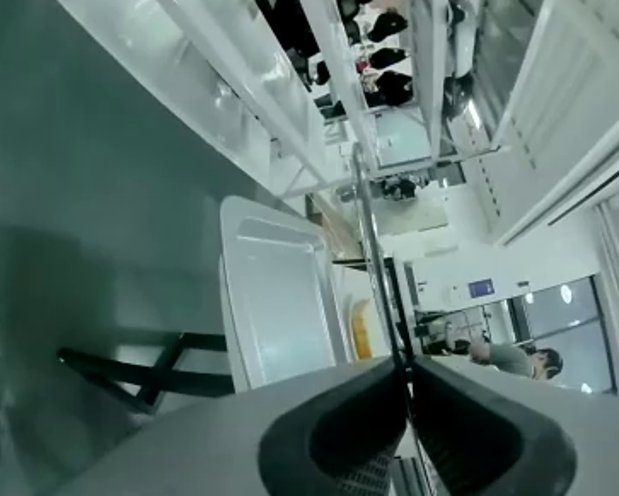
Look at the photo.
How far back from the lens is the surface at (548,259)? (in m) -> approx. 3.22m
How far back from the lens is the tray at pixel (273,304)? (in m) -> approx. 0.27m
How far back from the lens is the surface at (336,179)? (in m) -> approx. 1.77m
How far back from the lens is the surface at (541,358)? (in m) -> approx. 1.03m
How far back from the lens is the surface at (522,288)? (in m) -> approx. 3.37m
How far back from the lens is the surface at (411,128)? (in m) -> approx. 4.84m
